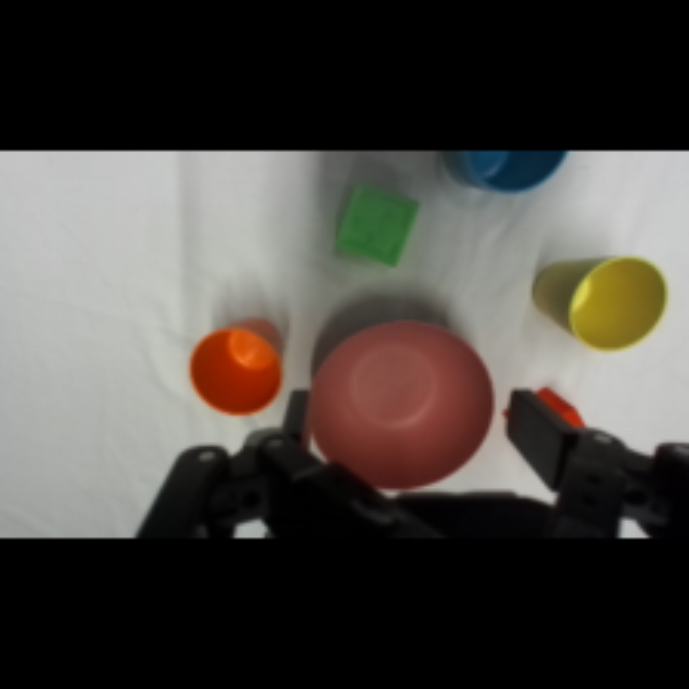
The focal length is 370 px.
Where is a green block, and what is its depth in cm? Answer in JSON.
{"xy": [376, 226], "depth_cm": 31.3}
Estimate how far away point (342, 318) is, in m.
0.385
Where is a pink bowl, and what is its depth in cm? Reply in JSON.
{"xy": [401, 404], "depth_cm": 41.0}
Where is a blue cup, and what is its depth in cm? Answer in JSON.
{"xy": [493, 170], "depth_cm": 34.4}
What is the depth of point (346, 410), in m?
0.403
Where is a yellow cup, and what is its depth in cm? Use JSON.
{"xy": [607, 306], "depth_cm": 35.3}
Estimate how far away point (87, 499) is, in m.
0.444
